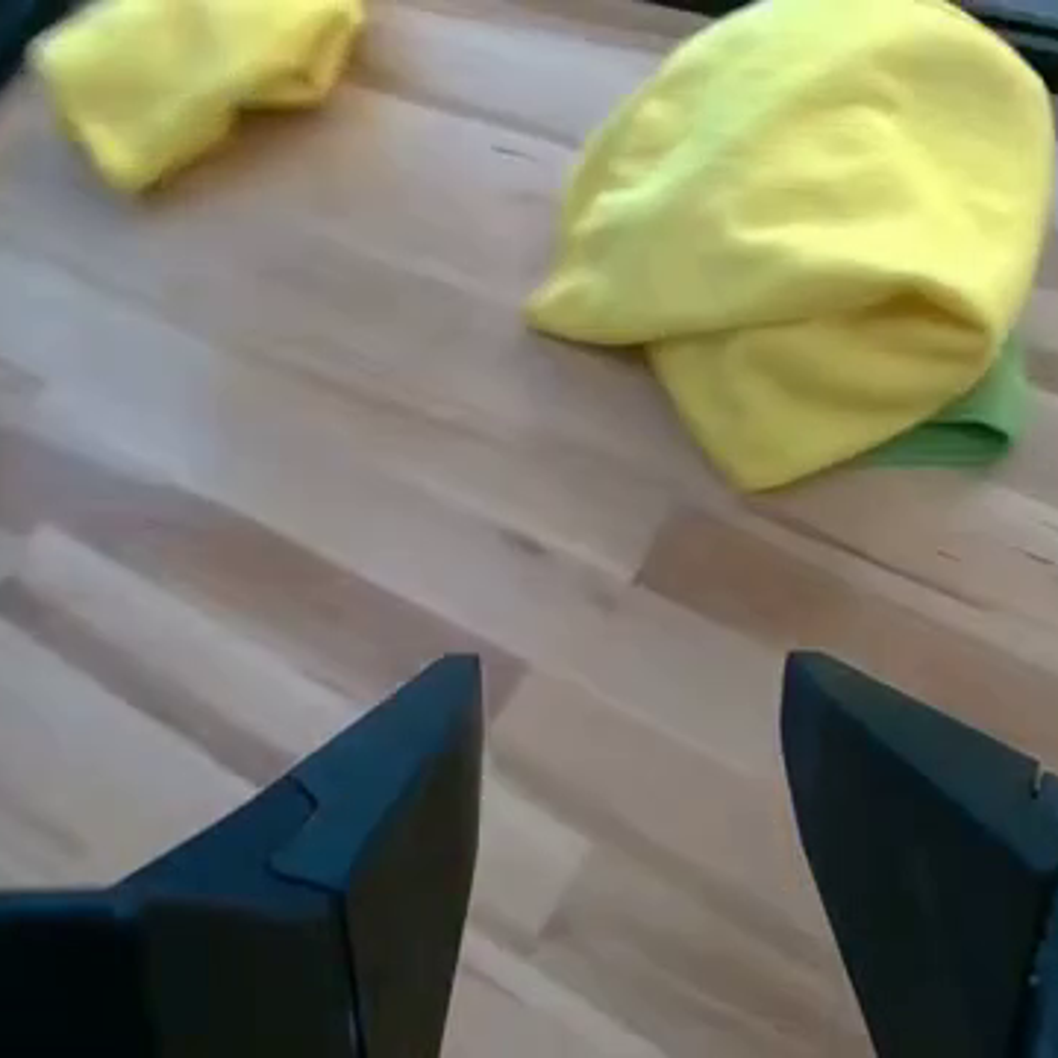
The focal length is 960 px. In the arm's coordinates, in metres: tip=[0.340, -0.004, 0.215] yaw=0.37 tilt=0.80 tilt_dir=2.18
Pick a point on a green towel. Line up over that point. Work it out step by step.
Green towel: pixel (965, 439)
Going straight down, the gripper lands at: (758, 860)
Error right in the picture ≈ 0.087 m
Error up in the picture ≈ 0.145 m
Picture right, in the arm's axes = (cos(yaw), sin(yaw)) = (cos(0.37), sin(0.37)) = (0.932, 0.362)
Picture up, in the arm's axes = (-sin(yaw), cos(yaw)) = (-0.362, 0.932)
Move = error right × picture right + error up × picture up = 0.087 × (0.932, 0.362) + 0.145 × (-0.362, 0.932) = (0.029, 0.167) m
New position = tip + move = (0.340, -0.004) + (0.029, 0.167) = (0.369, 0.163) m
Distance to move = √(0.029² + 0.167²) = 0.169 m
Lined up before the move (within 0.02 m)? 0.169 ≥ 0.02, so no
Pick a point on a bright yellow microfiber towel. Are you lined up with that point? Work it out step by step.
Bright yellow microfiber towel: pixel (815, 177)
Going straight down, the gripper lands at: (758, 860)
Error right in the picture ≈ 0.041 m
Error up in the picture ≈ 0.211 m
Picture right, in the arm's axes = (cos(yaw), sin(yaw)) = (cos(0.37), sin(0.37)) = (0.932, 0.362)
Picture up, in the arm's axes = (-sin(yaw), cos(yaw)) = (-0.362, 0.932)
Move = error right × picture right + error up × picture up = 0.041 × (0.932, 0.362) + 0.211 × (-0.362, 0.932) = (-0.038, 0.211) m
New position = tip + move = (0.340, -0.004) + (-0.038, 0.211) = (0.302, 0.207) m
Distance to move = √((-0.038)² + 0.211²) = 0.214 m
Lined up (within 0.02 m)? 0.214 ≥ 0.02, so no
